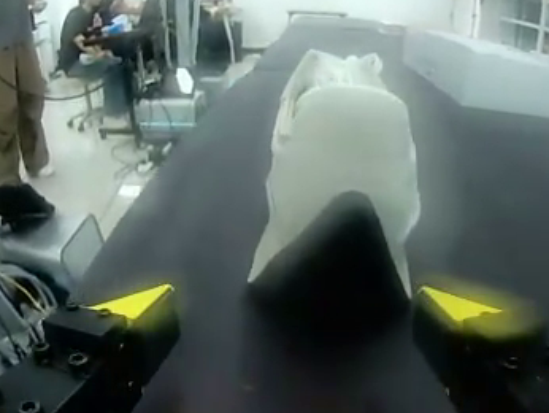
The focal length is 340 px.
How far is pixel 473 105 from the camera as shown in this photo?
48.0 cm

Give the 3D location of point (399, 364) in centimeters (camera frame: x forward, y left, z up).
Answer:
(14.6, -6.0, -8.0)

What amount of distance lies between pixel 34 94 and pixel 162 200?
1858 millimetres

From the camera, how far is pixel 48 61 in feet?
12.141

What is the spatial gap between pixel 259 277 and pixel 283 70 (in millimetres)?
569

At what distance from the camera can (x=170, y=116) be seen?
1945mm

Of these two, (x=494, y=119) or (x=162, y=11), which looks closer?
(x=494, y=119)

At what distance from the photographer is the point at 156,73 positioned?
7.108 ft

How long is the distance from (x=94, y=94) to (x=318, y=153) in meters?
3.101

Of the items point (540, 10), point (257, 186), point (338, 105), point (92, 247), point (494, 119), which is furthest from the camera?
point (540, 10)

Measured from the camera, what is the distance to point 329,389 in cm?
13.8

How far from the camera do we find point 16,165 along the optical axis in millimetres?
1502

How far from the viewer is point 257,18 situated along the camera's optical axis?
3.922 meters

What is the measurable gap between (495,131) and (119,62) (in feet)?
7.885

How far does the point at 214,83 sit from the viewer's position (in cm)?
236.0

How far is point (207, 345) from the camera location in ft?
0.527

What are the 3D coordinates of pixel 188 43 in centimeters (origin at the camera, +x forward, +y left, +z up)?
(204.0, 61.0, 108.7)

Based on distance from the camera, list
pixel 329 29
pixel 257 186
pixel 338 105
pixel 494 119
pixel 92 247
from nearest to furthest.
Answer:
pixel 338 105 → pixel 257 186 → pixel 494 119 → pixel 92 247 → pixel 329 29

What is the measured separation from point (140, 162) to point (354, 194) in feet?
6.477

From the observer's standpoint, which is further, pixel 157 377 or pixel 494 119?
pixel 494 119

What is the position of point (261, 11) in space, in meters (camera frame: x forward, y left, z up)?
(3.864, 0.218, 2.525)

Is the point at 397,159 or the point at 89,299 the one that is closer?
the point at 397,159

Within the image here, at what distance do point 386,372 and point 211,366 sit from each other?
0.277 ft
